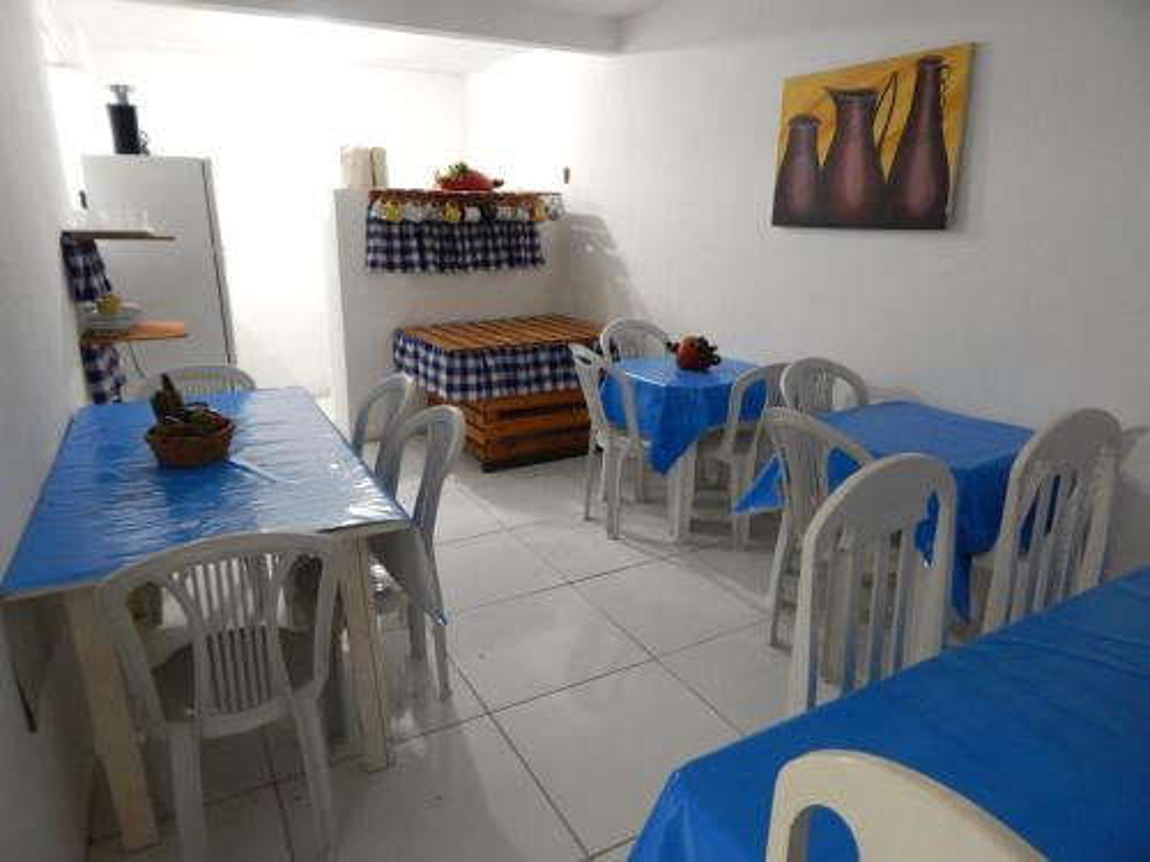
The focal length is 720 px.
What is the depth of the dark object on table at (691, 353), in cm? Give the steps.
Edge pixels: (671, 353), (719, 353)
Physical size ≈ 21.1 cm
Size in pixels = 719 - 671 = 48 px
Distance = focal length · physical size / size in pixels = 720 · 21.1 / 48 = 316.5 cm
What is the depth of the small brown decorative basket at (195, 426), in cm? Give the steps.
Edge pixels: (167, 373), (167, 468)
Physical size ≈ 24.8 cm
Size in pixels = 468 - 373 = 95 px
Distance = focal length · physical size / size in pixels = 720 · 24.8 / 95 = 188.0 cm
